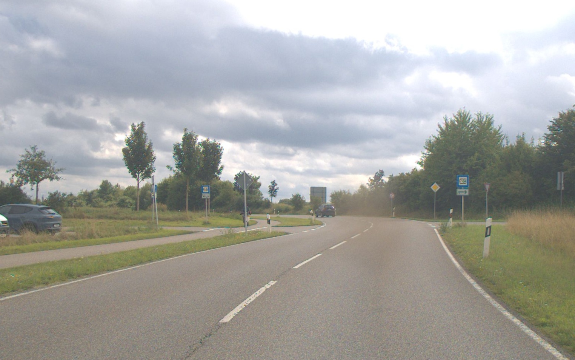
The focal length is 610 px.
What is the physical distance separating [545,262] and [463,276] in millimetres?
4724

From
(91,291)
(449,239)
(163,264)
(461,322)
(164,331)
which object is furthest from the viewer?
(449,239)

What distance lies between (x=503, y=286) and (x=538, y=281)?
67.8 inches

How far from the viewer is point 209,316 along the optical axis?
25.8 feet

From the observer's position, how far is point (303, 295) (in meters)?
9.60

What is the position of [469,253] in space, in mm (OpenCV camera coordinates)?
(4749, 1824, 15726)

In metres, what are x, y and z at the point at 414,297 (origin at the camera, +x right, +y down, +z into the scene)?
(1.98, 1.76, 9.47)

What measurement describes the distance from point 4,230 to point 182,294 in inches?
693

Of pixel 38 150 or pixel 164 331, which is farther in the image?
pixel 38 150

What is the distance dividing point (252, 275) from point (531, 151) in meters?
44.8

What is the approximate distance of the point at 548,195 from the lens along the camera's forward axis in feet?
162

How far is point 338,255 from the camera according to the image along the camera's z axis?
1643 centimetres

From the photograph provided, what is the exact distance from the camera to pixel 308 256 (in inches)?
639

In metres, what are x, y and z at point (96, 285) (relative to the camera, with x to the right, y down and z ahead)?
(-3.31, 1.75, 10.60)

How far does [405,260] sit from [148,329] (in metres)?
8.93

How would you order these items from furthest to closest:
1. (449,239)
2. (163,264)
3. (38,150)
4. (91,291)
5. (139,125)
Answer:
(139,125) → (38,150) → (449,239) → (163,264) → (91,291)

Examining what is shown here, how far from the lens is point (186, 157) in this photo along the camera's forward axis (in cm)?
4951

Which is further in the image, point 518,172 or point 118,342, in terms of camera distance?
point 518,172

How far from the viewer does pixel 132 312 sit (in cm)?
808

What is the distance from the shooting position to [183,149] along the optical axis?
49.9 metres

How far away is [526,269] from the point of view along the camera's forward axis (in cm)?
1303

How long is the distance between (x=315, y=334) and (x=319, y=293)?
296cm

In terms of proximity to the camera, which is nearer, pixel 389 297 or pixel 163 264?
pixel 389 297
